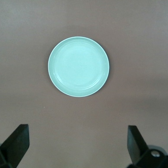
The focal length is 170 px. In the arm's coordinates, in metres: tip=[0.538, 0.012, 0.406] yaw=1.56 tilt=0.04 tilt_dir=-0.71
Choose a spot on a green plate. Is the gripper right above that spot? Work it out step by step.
Green plate: at (78, 66)
Going straight down, the gripper lands at: (89, 67)
Error right in the picture ~ -0.037 m
Error up in the picture ~ 0.005 m
Picture right, in the arm's axes = (cos(yaw), sin(yaw)) = (cos(1.56), sin(1.56)) = (0.011, 1.000)
Picture up, in the arm's axes = (-sin(yaw), cos(yaw)) = (-1.000, 0.011)
Move = error right * picture right + error up * picture up = -0.037 * (0.011, 1.000) + 0.005 * (-1.000, 0.011) = (-0.005, -0.037) m
New position = tip + move = (0.538, 0.012) + (-0.005, -0.037) = (0.533, -0.025) m
Length of the move = sqrt((-0.005)**2 + (-0.037)**2) = 0.037 m
Lined up (within 0.02 m)? 0.037 >= 0.02, so no
